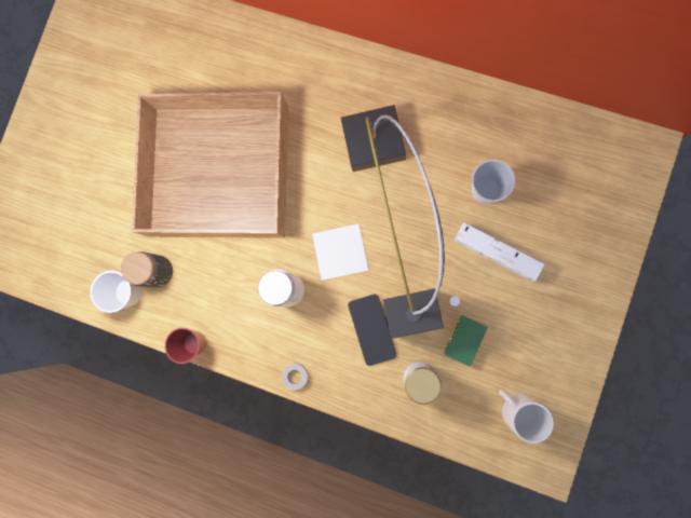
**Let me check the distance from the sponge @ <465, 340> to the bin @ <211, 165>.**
2.3 ft

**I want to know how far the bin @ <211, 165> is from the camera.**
4.2 ft

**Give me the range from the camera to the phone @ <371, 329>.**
4.0 ft

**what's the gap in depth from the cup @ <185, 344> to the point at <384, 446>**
1.9 ft

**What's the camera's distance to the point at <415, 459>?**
5.9 ft

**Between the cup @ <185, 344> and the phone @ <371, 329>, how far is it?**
1.4 ft

